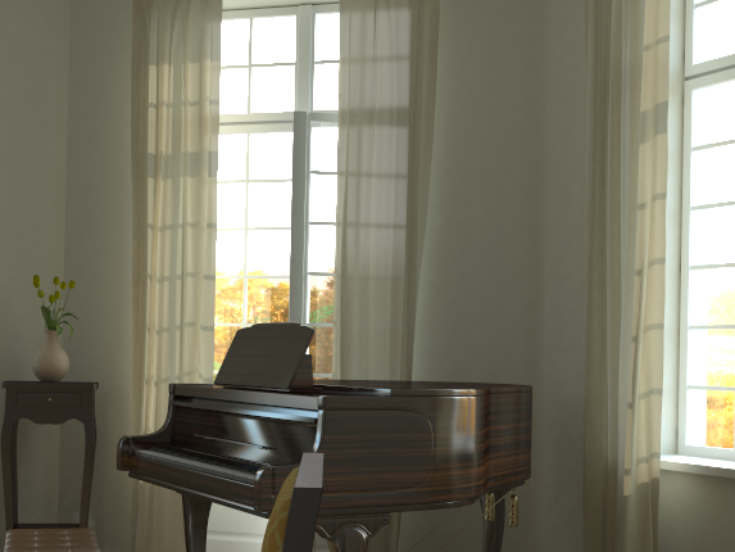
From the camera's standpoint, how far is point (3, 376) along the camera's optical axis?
6.58m

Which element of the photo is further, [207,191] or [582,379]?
[207,191]

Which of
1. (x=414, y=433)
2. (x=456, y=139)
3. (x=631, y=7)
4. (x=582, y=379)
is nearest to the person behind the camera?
(x=414, y=433)

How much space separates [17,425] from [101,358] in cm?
63

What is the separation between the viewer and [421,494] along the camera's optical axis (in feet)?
13.9

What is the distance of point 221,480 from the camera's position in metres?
4.27

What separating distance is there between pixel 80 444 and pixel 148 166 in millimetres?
1710

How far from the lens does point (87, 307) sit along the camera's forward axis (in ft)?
22.1

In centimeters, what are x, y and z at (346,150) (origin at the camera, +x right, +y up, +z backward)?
(-11, 67, -620)

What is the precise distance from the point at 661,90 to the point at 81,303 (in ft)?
11.6

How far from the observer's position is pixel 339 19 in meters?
6.85

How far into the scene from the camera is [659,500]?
5283 millimetres

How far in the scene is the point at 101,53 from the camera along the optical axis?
6.85 meters

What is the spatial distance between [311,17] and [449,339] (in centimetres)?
213

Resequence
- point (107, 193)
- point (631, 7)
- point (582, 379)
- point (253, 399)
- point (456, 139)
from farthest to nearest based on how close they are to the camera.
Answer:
point (107, 193), point (456, 139), point (582, 379), point (631, 7), point (253, 399)

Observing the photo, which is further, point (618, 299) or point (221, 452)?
point (618, 299)

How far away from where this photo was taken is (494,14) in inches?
248

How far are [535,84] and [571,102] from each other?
0.31 m

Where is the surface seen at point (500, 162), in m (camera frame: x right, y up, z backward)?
(0.72, 0.61, -6.24)

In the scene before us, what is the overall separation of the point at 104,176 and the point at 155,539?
2.17 m

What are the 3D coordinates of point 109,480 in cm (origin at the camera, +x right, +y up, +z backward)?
(-153, -121, -664)

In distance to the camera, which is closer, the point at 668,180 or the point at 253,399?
the point at 253,399

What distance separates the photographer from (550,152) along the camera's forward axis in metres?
6.10
